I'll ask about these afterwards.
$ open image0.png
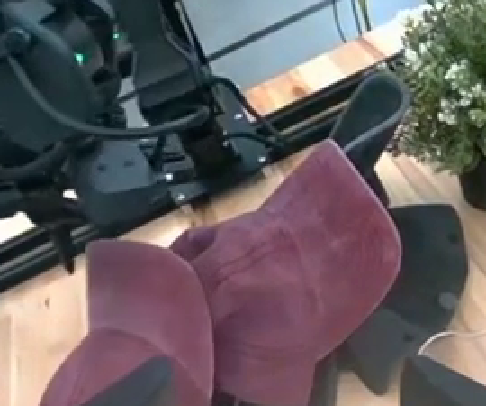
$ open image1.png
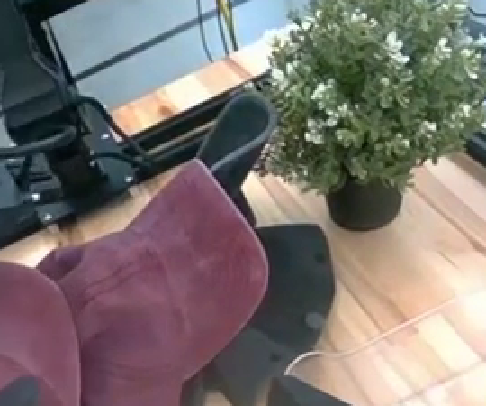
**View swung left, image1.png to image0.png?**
Yes.

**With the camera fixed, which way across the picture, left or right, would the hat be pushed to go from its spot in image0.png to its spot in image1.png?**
Left.

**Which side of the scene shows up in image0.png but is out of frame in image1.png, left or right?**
Left.

